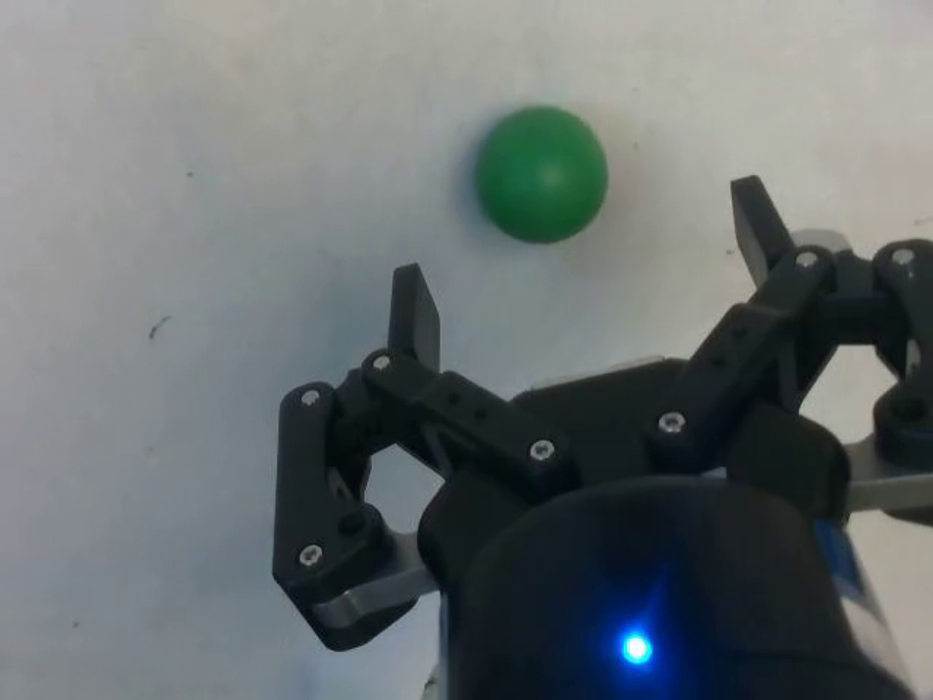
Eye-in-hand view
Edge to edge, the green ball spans 4 centimeters.
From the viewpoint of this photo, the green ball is 28 centimeters away.
